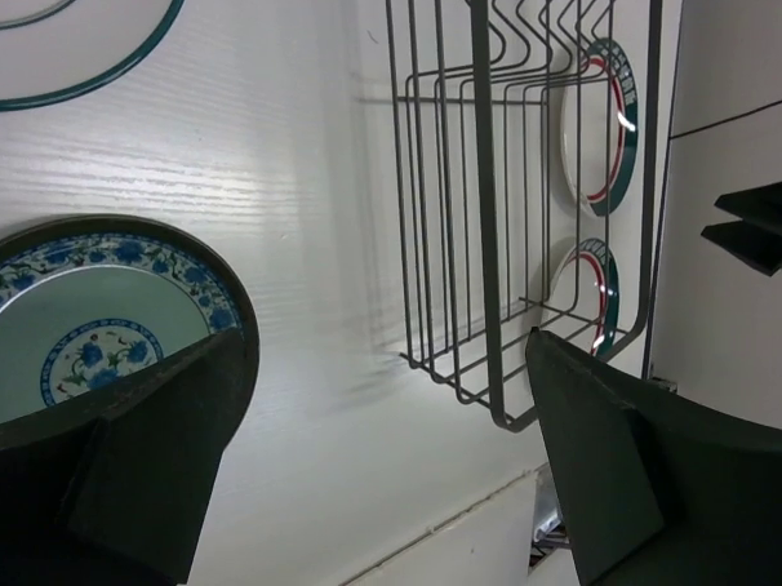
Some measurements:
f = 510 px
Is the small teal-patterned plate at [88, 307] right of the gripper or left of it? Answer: left
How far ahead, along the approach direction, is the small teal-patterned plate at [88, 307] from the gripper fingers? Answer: about 58mm
